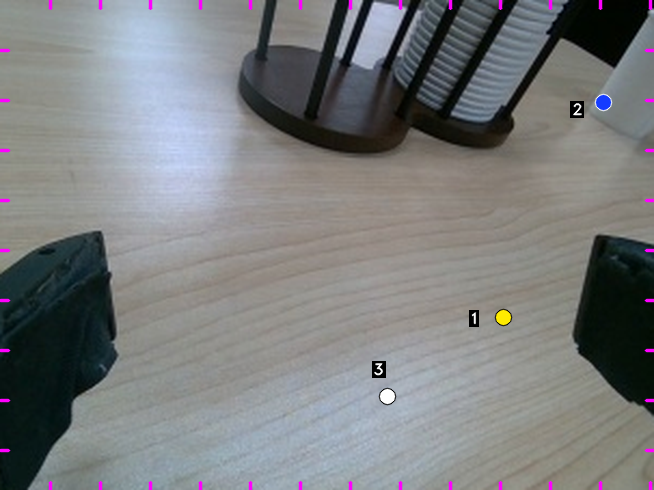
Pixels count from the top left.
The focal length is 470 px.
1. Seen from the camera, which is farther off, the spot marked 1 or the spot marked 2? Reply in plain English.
Farther: the spot marked 2
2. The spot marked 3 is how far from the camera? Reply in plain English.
I'd say 6.0 in.
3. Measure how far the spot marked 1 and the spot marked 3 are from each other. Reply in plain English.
2.9 in or so.
